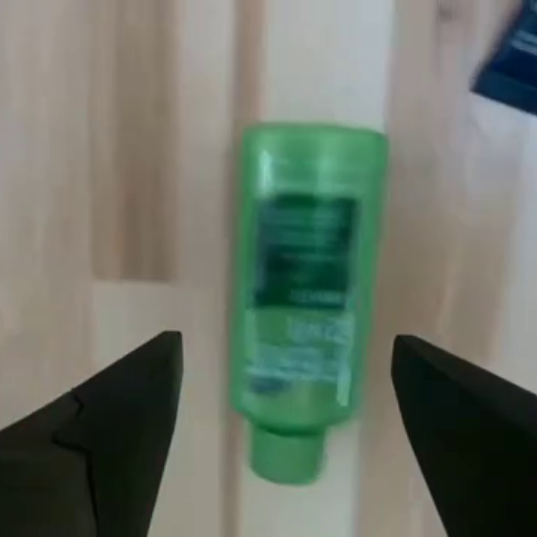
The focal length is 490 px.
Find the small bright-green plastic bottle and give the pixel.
(305, 321)

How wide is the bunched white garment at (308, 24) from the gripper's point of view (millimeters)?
Not found

